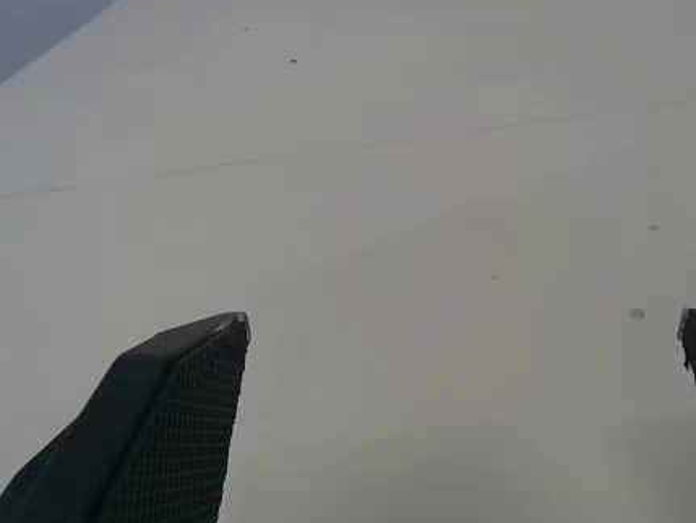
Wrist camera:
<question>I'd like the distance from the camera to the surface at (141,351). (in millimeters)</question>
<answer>80 mm.</answer>
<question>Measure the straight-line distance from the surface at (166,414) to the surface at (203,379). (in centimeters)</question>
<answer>1.3 cm.</answer>
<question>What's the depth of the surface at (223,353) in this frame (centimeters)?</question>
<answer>9.4 cm.</answer>
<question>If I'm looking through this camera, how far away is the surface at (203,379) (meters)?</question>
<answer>0.085 m.</answer>
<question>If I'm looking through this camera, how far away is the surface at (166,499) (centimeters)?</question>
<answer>7.0 cm.</answer>
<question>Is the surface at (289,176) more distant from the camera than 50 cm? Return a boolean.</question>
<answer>False</answer>
